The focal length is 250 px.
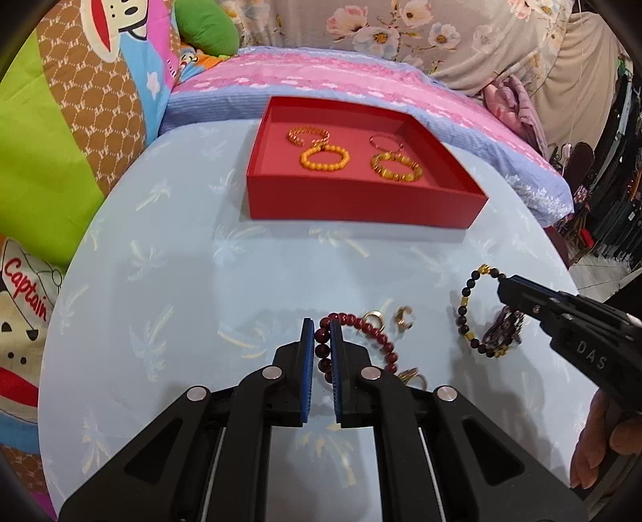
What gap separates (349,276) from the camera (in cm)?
19.4

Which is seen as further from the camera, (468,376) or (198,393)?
(468,376)

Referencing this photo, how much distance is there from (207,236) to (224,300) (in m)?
0.066

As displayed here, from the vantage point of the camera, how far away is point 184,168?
258 millimetres

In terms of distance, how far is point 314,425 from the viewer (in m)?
0.126

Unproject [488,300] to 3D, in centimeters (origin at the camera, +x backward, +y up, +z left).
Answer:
(-19.8, -3.8, -16.2)

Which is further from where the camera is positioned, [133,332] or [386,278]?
[386,278]

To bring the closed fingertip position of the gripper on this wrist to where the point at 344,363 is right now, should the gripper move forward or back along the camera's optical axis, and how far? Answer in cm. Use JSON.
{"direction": "back", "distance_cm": 4.6}

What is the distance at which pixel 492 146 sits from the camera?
0.453m

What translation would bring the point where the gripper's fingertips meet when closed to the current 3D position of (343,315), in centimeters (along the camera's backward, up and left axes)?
(-2.8, -0.1, -1.5)

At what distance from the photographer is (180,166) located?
26.1cm

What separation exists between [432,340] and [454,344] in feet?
0.071

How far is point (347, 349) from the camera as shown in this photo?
0.313 ft

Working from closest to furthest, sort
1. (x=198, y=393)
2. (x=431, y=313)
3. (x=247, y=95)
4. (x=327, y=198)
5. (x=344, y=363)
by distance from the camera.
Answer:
(x=198, y=393)
(x=344, y=363)
(x=431, y=313)
(x=327, y=198)
(x=247, y=95)

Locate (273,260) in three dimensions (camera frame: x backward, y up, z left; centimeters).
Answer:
(-19.4, 0.0, 3.8)

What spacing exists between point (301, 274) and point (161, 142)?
329 millimetres

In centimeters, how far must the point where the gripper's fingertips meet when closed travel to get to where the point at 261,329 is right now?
5.1

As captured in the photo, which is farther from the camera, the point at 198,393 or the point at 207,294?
the point at 207,294

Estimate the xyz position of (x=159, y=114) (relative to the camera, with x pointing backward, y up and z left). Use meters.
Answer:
(-0.321, 0.268, 0.296)

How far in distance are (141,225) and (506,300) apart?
32.1 centimetres

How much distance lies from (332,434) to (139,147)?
430 millimetres

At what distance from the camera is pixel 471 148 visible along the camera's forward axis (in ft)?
1.491

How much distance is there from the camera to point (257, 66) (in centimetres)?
52.8

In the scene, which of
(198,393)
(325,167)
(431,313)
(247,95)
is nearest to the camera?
(198,393)

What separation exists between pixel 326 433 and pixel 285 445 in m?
0.026

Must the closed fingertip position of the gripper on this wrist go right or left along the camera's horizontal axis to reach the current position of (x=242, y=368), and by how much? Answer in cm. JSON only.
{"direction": "left", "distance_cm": 5.0}

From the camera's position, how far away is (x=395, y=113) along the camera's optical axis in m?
0.355
